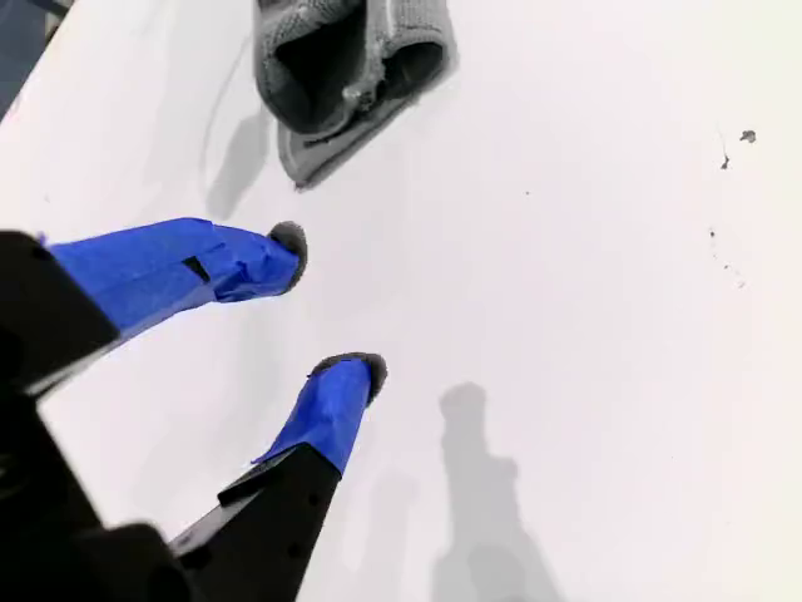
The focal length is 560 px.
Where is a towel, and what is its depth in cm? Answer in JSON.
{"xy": [352, 69], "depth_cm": 26.3}
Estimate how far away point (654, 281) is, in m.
0.169
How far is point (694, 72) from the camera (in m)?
0.172
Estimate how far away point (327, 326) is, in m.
0.260
